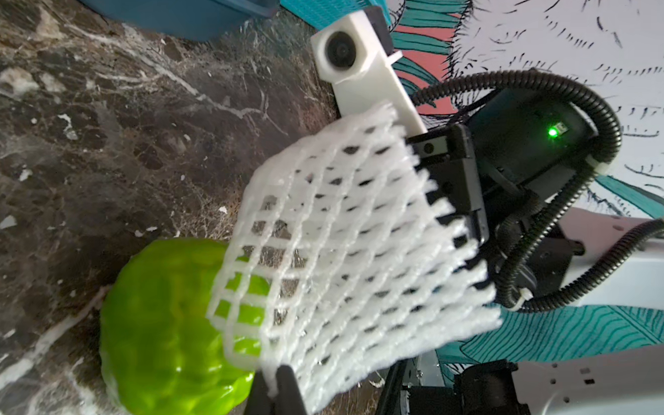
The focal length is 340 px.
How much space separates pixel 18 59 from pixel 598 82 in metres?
0.762

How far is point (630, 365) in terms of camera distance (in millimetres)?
358

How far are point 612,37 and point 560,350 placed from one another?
0.503m

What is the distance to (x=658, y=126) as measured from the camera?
0.611m

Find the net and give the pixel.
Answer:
[348, 255]

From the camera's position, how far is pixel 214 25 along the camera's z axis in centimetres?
21.4

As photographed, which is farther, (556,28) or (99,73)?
(556,28)

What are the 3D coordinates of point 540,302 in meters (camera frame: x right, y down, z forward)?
(0.146, 0.064, 0.278)

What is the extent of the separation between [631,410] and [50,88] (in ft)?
1.599

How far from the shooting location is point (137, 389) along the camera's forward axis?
0.115 metres

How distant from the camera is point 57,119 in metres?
0.138

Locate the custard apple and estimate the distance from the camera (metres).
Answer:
(164, 342), 0.115 metres

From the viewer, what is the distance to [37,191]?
12.5 cm

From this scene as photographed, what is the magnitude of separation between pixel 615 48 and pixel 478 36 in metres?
0.194

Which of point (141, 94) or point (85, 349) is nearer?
point (85, 349)

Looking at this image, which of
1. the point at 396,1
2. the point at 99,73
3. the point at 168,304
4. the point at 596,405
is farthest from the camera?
the point at 396,1

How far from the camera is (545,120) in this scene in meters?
0.219

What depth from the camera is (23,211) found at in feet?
0.390

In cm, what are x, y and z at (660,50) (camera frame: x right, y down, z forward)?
(48.4, -22.4, 59.6)
